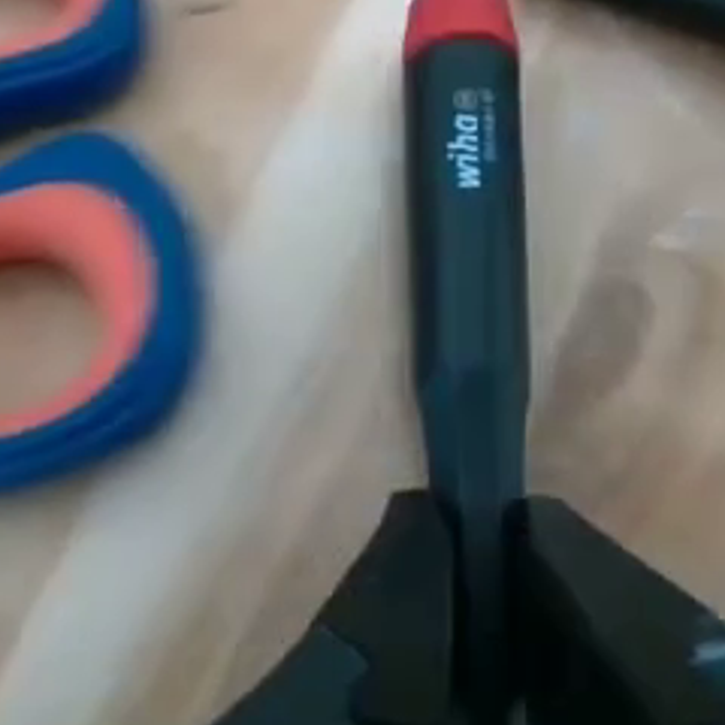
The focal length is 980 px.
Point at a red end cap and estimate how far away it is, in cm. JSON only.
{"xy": [457, 7], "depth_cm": 11.0}
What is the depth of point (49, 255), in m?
0.10
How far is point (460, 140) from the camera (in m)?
0.10
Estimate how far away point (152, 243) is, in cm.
10.1
